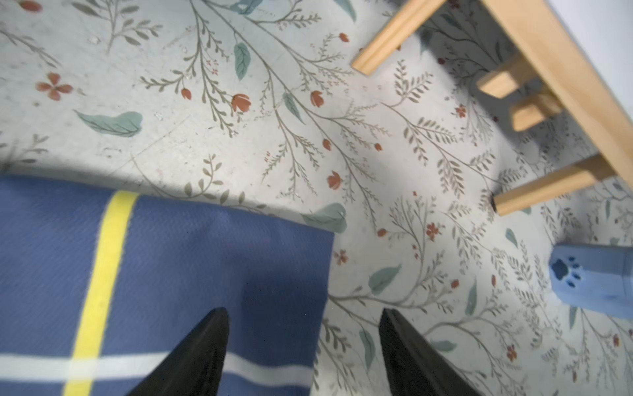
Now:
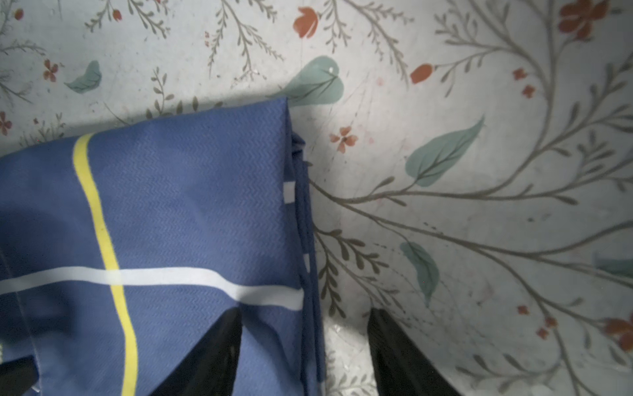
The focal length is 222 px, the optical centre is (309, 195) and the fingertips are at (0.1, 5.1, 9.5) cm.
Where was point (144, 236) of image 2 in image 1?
[159, 315]
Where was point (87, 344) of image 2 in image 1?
out of view
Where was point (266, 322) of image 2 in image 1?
out of view
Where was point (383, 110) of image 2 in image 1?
[363, 246]
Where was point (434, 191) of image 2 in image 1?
[378, 298]
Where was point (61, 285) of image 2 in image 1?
out of view
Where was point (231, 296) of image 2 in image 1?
[251, 379]
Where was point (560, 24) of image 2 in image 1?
[426, 232]
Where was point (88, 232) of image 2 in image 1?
[69, 307]
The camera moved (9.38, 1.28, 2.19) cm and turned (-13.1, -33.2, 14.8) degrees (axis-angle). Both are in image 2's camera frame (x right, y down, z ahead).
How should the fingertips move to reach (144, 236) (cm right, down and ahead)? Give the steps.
Same point in image 1: (159, 315)
Lens distortion: small
With the camera's turn undone = (159, 315) rotated by (13.1, 33.2, -14.8) degrees = (331, 255)
Disparity in x = 331 - 144 = 187 px
Pixels from centre = 331 - 309 = 22 px
Depth = (focal length * move right - pixels from centre * move ahead) / disparity = (222 * 9.38 - 22 * 2.19) / 187 = (2082.36 - 48.18) / 187 = 2034.18 / 187 = 10.9 cm
Right of the camera = (x - centre x) * depth / focal length = (144 - 309) * 10.9 / 222 = -8.1 cm
Down from the camera = (y - centre y) * depth / focal length = (236 - 195) * 10.9 / 222 = 2.0 cm
From the fingertips = (right, down, depth) - fingertips = (-8.1, 2.0, 10.9) - (0.1, 5.1, 9.5) = (-8.2, -3.1, 1.4) cm
Between the fingers? no
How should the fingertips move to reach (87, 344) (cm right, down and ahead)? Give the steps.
Same point in image 1: out of view, so can't triangulate
Estimated depth: about 12.4 cm
Right of the camera: about -12.4 cm
Down from the camera: about 7.8 cm
From the fingertips = (right, down, depth) - fingertips = (-12.4, 7.8, 12.4) - (0.1, 5.1, 9.5) = (-12.5, 2.7, 2.9) cm
Between the fingers? no
